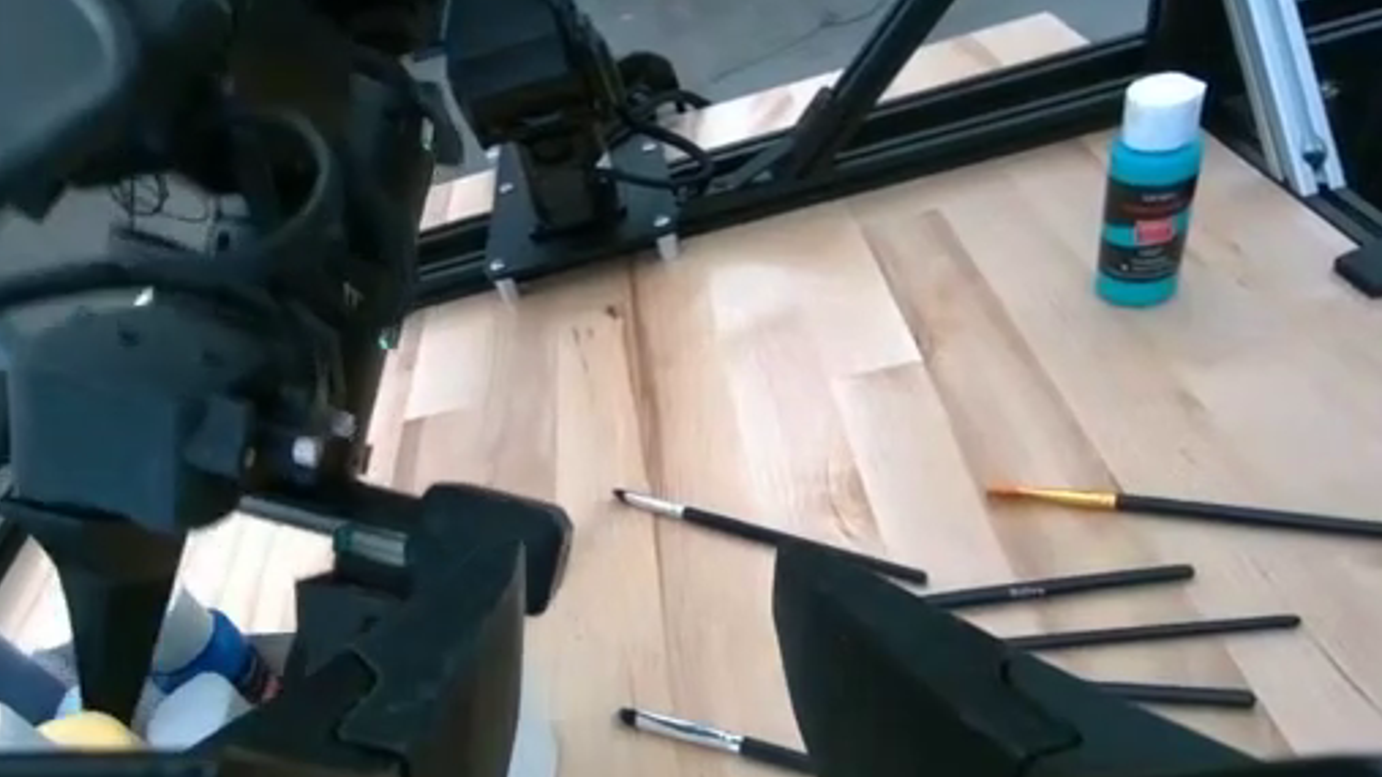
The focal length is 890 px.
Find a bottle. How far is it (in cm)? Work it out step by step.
Location: (1157, 148)
Edge pixels: (1138, 307), (1165, 74)
Apparent size = sqrt((1165 - 1138)**2 + (307 - 74)**2) = 235 px
True size ~ 10.1 cm
Depth = focal length * true size / apparent size = 890 * 10.1 / 235 = 38.3 cm
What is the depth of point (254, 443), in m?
0.20
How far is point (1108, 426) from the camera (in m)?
0.36
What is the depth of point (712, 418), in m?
0.43
